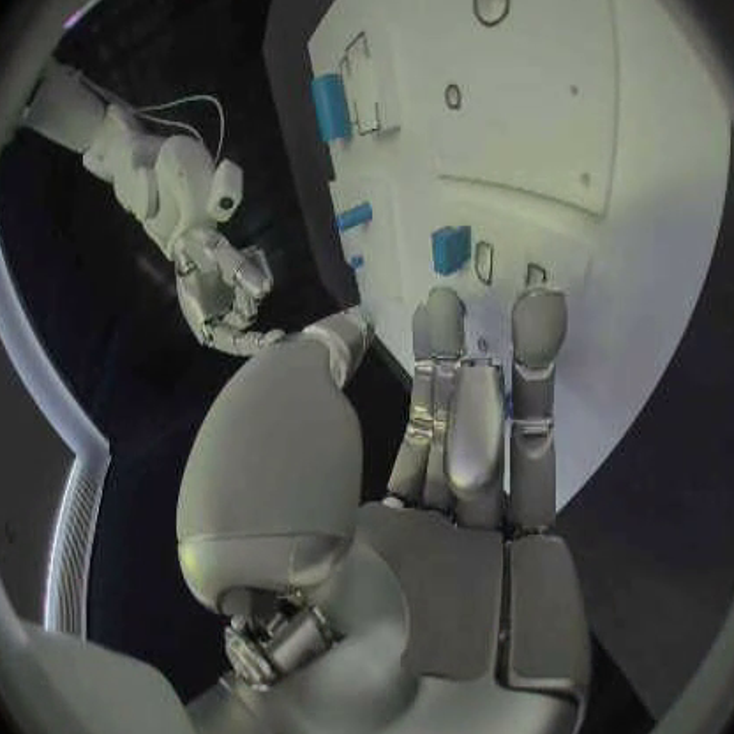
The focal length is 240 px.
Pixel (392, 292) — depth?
Maybe 27.7 cm.
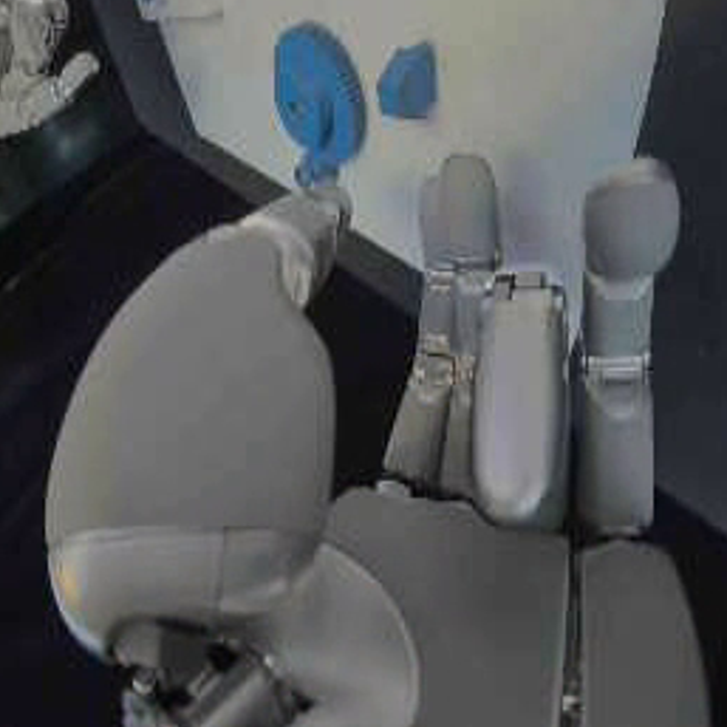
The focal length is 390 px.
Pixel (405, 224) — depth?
Maybe 20.4 cm.
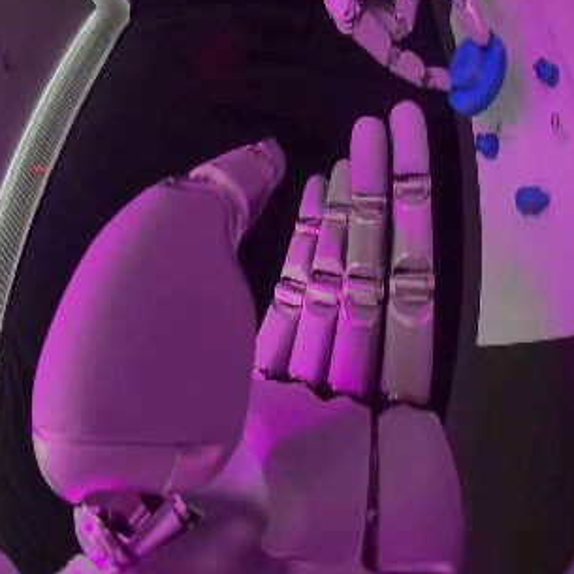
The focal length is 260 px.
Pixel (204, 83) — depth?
Maybe 88.4 cm.
